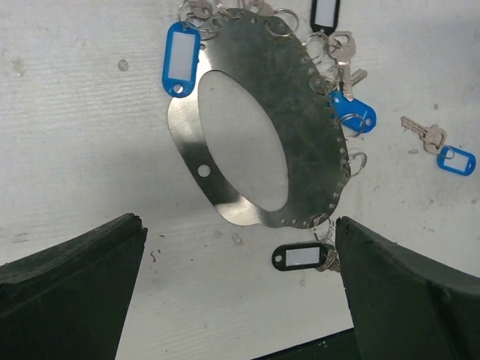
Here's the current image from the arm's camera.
**Does the photo show a light blue tag?**
Yep.

**Point to a dark blue tag, then give the depth in inches.**
[354, 115], 10.1 inches

**Where in the image do you see a black tag, and how far from the camera (in inches)?**
[298, 256], 10.5 inches

